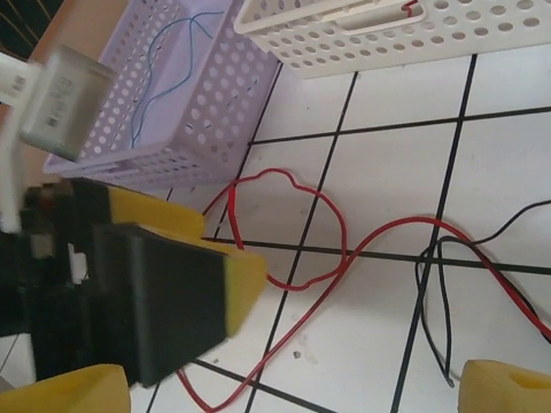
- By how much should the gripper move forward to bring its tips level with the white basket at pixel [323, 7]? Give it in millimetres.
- About 266 mm.
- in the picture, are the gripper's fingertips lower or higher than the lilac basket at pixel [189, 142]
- In the picture, the gripper's fingertips appear lower than the lilac basket at pixel [189, 142].
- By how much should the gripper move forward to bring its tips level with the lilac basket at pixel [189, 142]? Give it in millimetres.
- About 291 mm.
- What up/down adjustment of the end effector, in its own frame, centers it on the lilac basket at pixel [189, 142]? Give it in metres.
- Move the gripper 0.037 m down.
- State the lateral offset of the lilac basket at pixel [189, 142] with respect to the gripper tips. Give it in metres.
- I'd say 0.079 m left.
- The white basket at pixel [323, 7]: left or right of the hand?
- Should be right.
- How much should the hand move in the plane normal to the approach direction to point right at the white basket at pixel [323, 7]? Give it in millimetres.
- Move the gripper 24 mm right and 65 mm up.
